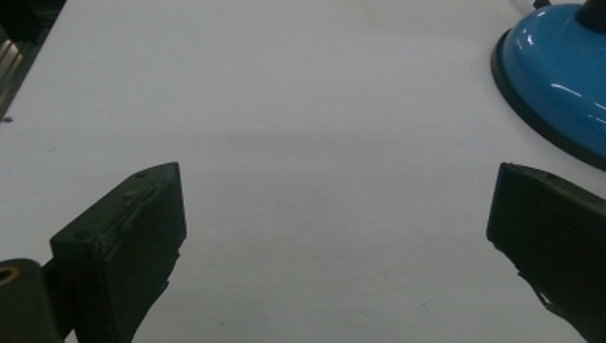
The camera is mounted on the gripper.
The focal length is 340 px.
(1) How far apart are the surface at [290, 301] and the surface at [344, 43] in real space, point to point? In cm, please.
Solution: 16.7
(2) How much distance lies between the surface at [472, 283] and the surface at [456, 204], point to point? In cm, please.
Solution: 3.7
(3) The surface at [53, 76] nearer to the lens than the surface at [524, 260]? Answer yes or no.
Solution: no
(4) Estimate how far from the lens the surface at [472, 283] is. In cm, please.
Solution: 13.9
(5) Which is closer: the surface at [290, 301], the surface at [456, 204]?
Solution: surface at [290, 301]
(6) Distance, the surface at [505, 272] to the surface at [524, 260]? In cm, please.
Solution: 6.9
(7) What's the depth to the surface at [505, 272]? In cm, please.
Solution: 14.4
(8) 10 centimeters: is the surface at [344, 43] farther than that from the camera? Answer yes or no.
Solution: yes
